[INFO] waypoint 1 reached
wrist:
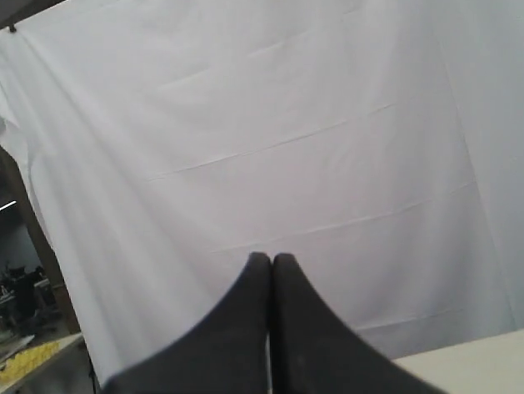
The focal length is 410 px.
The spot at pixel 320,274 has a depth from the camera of 112 centimetres.
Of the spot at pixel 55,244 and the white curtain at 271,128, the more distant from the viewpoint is the spot at pixel 55,244.
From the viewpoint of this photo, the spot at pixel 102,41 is 116 centimetres away.
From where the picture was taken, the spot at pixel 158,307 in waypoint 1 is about 126 centimetres away.
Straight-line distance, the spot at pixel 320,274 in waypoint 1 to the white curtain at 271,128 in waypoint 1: 41 centimetres.
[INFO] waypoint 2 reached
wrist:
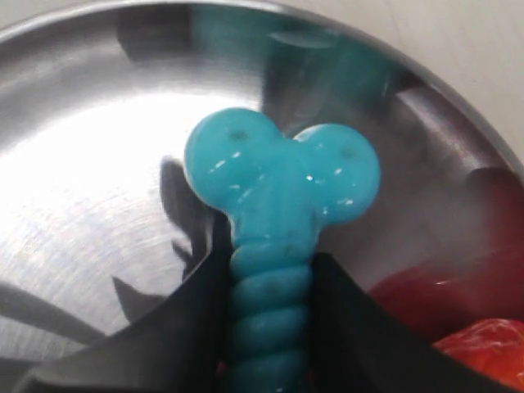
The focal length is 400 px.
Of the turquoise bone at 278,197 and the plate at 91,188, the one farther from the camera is the plate.
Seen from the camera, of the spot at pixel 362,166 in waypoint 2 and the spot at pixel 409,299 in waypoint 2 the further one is the spot at pixel 409,299 in waypoint 2.
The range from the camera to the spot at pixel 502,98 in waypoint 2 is 15 centimetres.
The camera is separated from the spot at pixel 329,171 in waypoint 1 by 106 centimetres.
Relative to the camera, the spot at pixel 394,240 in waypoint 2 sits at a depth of 14 centimetres.
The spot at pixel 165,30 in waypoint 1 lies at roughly 111 centimetres from the camera.
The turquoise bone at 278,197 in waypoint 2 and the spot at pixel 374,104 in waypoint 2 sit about 6 centimetres from each other.
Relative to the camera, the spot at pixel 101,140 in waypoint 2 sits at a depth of 13 centimetres.
